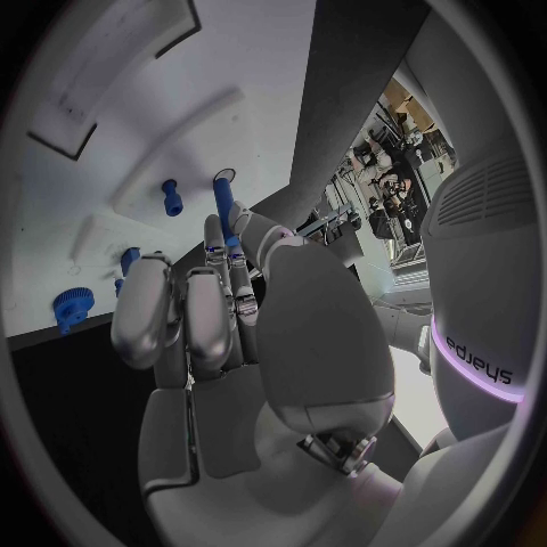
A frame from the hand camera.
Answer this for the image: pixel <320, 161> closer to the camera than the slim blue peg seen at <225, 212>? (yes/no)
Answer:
No.
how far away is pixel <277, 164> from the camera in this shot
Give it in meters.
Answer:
Approx. 0.169 m.
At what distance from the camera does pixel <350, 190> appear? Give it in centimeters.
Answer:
Approx. 266.1 cm.
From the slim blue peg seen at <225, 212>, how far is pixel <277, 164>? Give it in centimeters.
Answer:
Approx. 9.5 cm.
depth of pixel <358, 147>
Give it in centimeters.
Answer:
Approx. 203.9 cm.
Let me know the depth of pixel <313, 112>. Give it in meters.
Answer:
Approx. 0.117 m.
